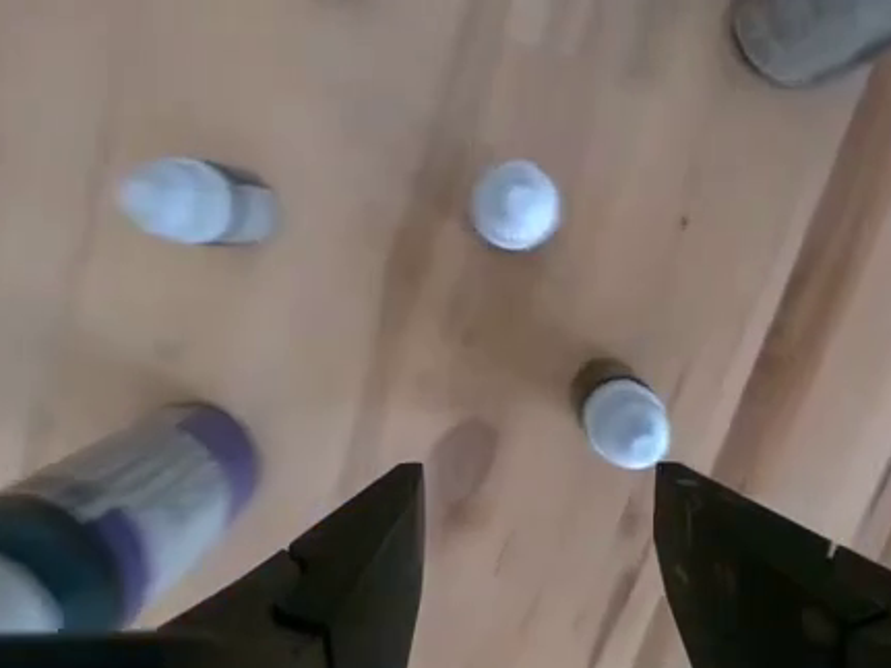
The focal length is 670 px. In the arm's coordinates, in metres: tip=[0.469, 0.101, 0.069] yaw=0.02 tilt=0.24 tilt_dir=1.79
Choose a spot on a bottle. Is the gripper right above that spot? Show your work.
Bottle: at (189, 199)
Spot straight below the gripper: (534, 409)
Error right in the image ≈ -0.069 m
Error up in the image ≈ 0.048 m
Image right, in the arm's axes = (cos(yaw), sin(yaw)) = (cos(0.02), sin(0.02)) = (1.000, 0.020)
Image up, in the arm's axes = (-sin(yaw), cos(yaw)) = (-0.020, 1.000)
Move = error right × image right + error up × image up = -0.069 × (1.000, 0.020) + 0.048 × (-0.020, 1.000) = (-0.070, 0.047) m
Goal = tip + move = (0.469, 0.101) + (-0.070, 0.047) = (0.399, 0.148) m
Distance to move = √((-0.070)² + 0.047²) = 0.084 m
Lined up (within 0.02 m)? 0.084 ≥ 0.02, so no
